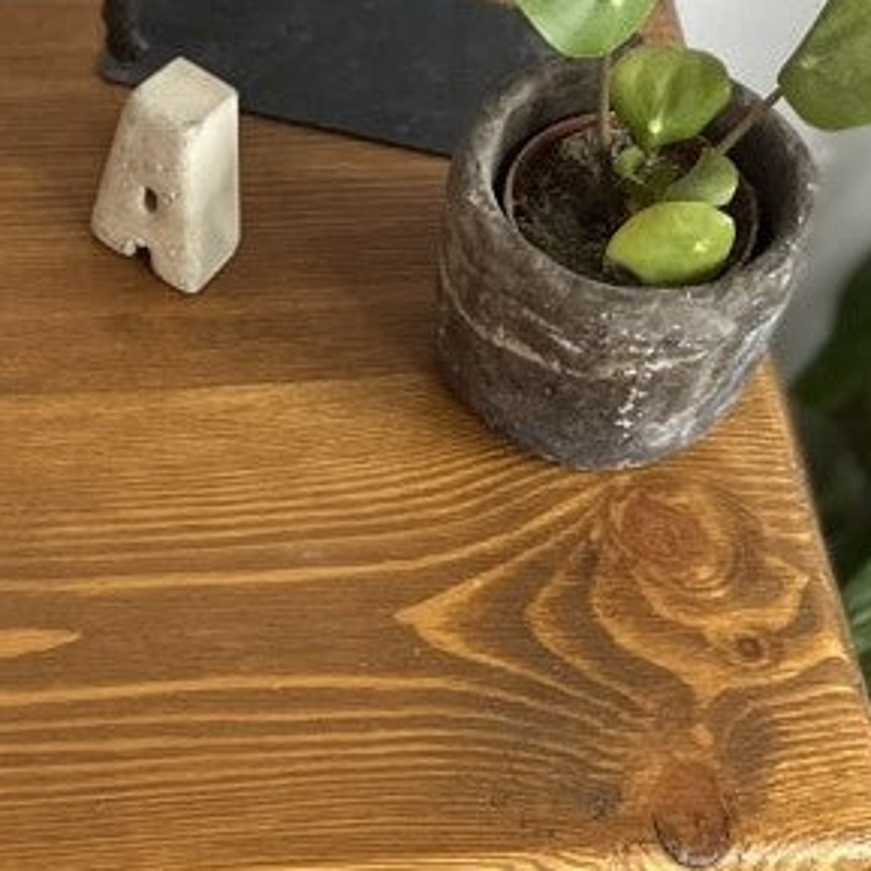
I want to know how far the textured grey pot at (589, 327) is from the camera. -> 35.8 inches
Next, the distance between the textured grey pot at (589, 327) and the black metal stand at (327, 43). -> 6.5 inches
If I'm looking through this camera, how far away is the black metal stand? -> 40.8 inches
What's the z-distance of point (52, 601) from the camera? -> 36.6 inches
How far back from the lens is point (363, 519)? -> 37.3 inches
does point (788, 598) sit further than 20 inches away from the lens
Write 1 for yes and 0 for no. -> 1
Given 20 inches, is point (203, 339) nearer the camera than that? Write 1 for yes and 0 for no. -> 0
